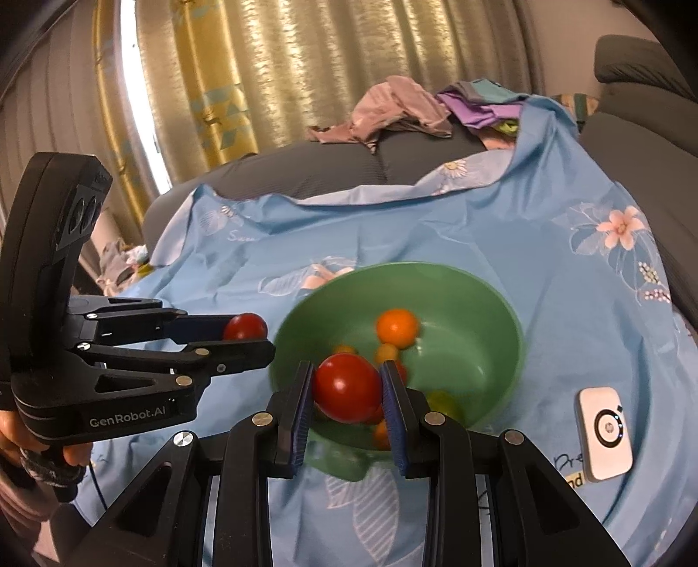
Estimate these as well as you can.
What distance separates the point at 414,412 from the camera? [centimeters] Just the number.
8.3
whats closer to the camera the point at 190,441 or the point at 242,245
point at 190,441
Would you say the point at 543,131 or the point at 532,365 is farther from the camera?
point at 543,131
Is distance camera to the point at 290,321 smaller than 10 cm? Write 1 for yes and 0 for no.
0
